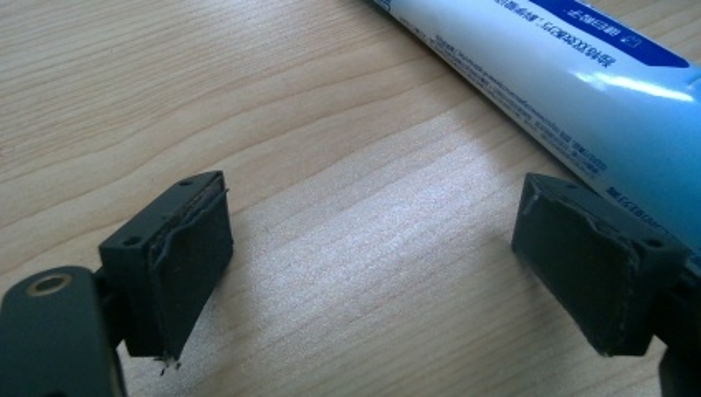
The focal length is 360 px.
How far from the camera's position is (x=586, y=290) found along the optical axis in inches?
2.59

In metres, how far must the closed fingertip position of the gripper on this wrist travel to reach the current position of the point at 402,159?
0.017

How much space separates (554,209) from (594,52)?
0.176 ft

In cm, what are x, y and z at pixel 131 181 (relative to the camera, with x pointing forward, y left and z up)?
(11.1, 6.8, 0.5)

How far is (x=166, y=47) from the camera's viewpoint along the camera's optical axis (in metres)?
0.134

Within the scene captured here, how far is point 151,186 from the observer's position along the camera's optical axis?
0.110 m

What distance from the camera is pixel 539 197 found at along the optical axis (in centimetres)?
7.6

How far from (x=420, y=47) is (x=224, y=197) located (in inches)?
3.73

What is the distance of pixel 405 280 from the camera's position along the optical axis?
0.100m

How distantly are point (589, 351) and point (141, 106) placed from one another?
0.155 metres

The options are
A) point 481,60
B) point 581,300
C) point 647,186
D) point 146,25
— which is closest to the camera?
point 581,300

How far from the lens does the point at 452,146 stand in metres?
0.118

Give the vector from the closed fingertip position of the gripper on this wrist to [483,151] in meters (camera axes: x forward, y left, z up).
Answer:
(0.006, -0.034, 0.018)

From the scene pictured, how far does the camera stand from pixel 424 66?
132 millimetres

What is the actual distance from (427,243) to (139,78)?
0.115 meters

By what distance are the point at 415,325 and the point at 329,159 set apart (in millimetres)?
56

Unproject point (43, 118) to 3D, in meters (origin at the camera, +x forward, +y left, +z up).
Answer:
(0.119, 0.103, 0.027)

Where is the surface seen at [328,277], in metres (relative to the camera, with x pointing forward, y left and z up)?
(0.100, 0.006, -0.022)

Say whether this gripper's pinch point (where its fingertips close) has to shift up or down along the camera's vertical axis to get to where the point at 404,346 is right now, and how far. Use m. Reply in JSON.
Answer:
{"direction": "down", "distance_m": 0.036}

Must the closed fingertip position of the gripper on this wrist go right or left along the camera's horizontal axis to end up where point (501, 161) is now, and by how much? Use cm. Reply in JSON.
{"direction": "right", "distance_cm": 3.9}

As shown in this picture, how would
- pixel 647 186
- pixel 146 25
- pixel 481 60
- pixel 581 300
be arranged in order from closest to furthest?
pixel 581 300 → pixel 647 186 → pixel 481 60 → pixel 146 25

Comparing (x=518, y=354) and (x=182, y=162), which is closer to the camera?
(x=518, y=354)

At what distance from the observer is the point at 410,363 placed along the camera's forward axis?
0.299 feet

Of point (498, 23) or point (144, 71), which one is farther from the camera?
point (144, 71)

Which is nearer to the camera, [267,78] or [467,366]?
[467,366]

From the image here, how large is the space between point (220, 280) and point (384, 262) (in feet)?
0.150

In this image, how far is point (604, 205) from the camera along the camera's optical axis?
0.222ft
